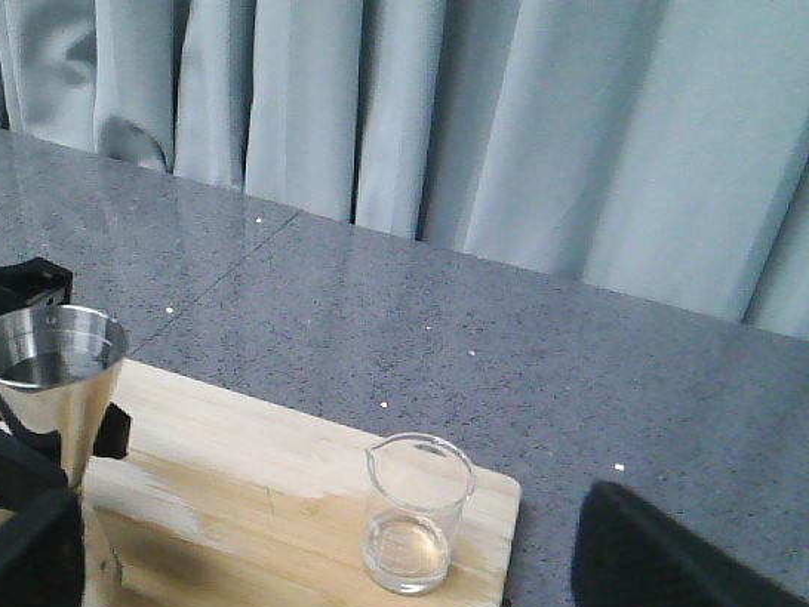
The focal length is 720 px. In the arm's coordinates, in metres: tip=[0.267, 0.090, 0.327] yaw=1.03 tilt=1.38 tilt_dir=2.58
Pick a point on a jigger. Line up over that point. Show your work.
Jigger: at (46, 361)
Spot straight below the gripper: below the picture
Error right in the picture ≈ -0.092 m
Error up in the picture ≈ 0.121 m
Picture right, in the arm's axes = (cos(yaw), sin(yaw)) = (cos(1.03), sin(1.03)) = (0.515, 0.857)
Picture up, in the arm's axes = (-sin(yaw), cos(yaw)) = (-0.857, 0.515)
Move = error right × picture right + error up × picture up = -0.092 × (0.515, 0.857) + 0.121 × (-0.857, 0.515) = (-0.151, -0.017) m
Target = tip + move = (0.267, 0.090) + (-0.151, -0.017) = (0.116, 0.073) m
Length of the move = √((-0.151)² + (-0.017)²) = 0.152 m
Lined up to begin with (within 0.02 m)? 0.152 ≥ 0.02, so no
